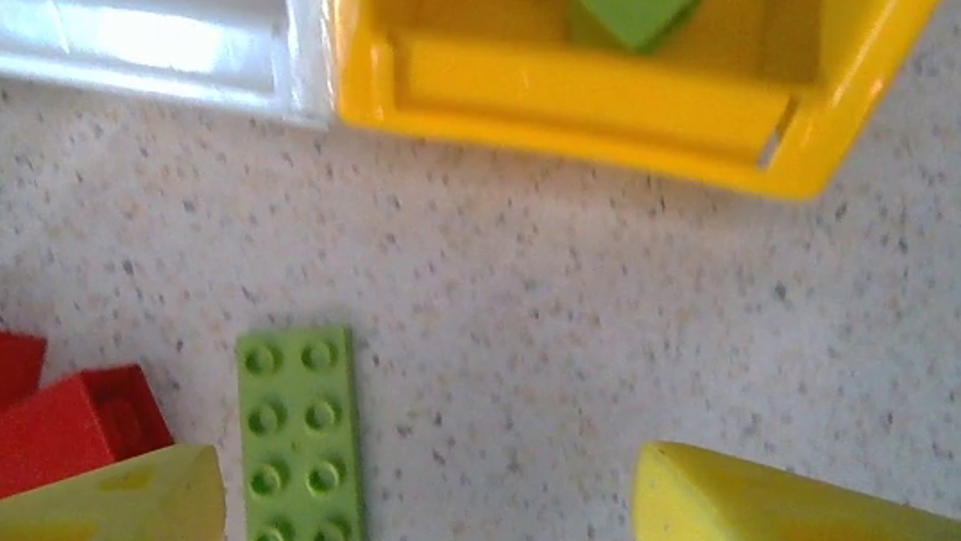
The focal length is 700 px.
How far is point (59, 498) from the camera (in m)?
0.07
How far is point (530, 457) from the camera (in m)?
0.19
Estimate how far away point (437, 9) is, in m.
0.21
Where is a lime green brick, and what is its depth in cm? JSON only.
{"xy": [296, 373], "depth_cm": 19.4}
